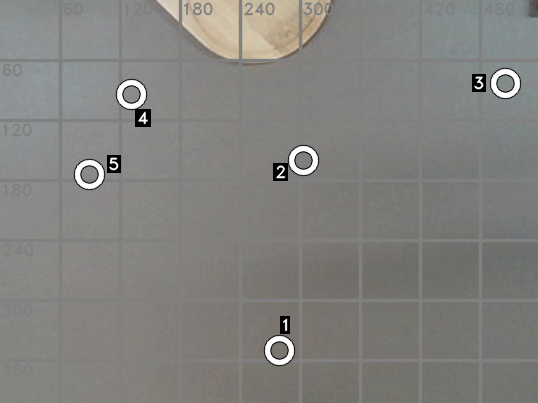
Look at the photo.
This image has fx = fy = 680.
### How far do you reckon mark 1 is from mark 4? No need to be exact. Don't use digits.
Twenty-eight centimetres.

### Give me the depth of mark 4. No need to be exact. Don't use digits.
Sixty-one centimetres.

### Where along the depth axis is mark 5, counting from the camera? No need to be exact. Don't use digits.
Sixty-one centimetres.

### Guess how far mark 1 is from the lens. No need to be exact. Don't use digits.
Sixty-five centimetres.

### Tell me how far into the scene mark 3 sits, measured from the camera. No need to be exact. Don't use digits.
Sixty-four centimetres.

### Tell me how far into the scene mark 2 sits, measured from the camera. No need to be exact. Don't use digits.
Sixty-three centimetres.

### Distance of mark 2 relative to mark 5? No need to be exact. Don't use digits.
Twenty centimetres.

